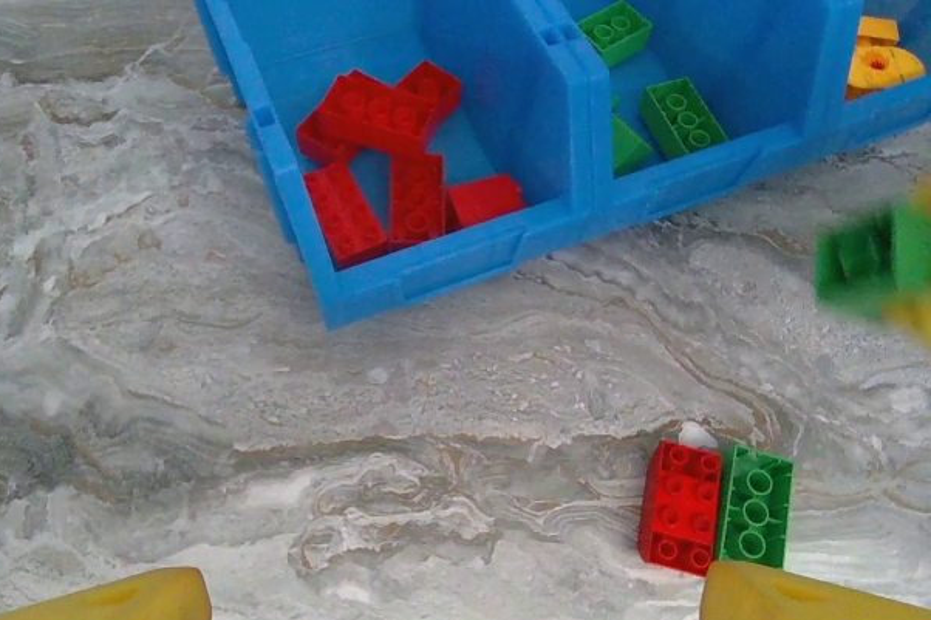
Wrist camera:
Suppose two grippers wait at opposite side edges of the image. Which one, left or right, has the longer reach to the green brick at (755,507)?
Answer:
left
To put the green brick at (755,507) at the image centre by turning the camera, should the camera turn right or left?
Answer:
right
